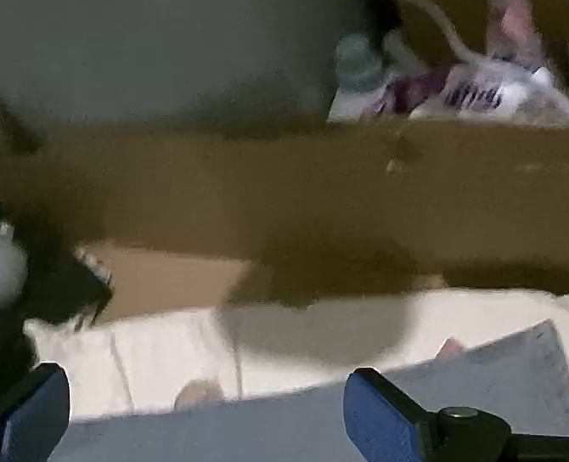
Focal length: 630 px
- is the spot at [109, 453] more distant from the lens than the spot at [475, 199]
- Yes.
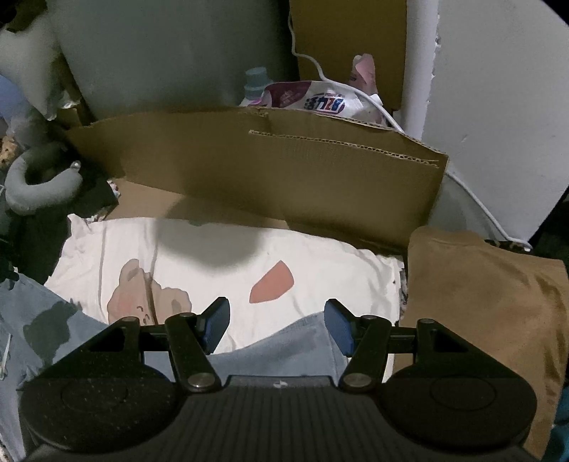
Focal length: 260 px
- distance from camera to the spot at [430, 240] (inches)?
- It's about 10.8 inches away.
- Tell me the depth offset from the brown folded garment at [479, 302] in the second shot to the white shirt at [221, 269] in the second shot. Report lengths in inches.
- Depth difference is 8.3 inches.
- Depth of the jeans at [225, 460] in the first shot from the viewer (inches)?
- Its depth is about 25.0 inches.
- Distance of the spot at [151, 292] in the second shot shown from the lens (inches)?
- Estimated at 16.5 inches.
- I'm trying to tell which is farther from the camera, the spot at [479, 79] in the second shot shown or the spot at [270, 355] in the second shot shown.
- Farther: the spot at [270, 355] in the second shot shown
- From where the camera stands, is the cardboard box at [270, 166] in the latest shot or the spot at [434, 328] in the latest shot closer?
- Closer: the spot at [434, 328] in the latest shot
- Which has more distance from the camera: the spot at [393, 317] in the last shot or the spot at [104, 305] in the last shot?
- The spot at [104, 305] in the last shot is the farther one.
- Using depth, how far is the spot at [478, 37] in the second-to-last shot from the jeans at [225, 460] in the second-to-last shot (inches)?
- Approximately 23.7 inches.
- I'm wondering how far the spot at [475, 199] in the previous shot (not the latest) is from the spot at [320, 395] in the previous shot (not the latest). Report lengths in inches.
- Roughly 10.1 inches in a straight line.
